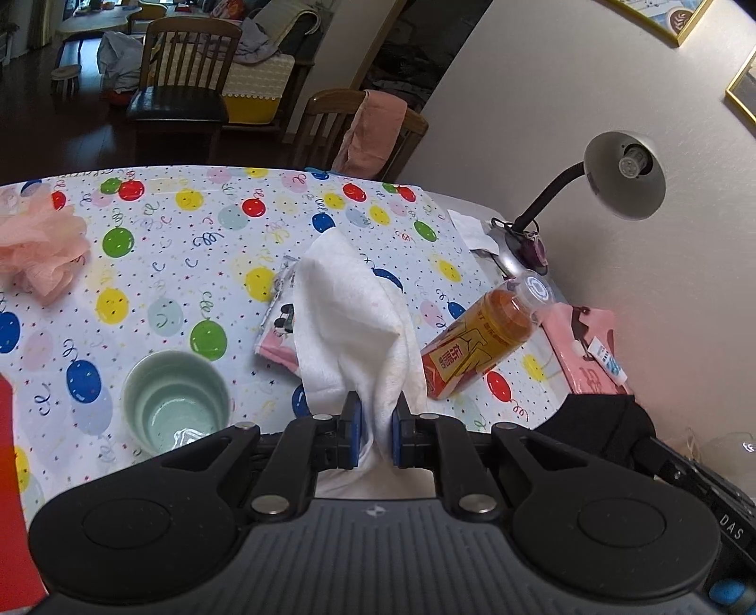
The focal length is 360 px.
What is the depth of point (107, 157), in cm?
128.6
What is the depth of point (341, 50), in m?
1.532
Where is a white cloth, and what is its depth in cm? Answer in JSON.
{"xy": [355, 340], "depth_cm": 14.4}
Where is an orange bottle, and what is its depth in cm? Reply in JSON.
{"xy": [505, 317], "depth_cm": 31.1}
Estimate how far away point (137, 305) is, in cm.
30.7
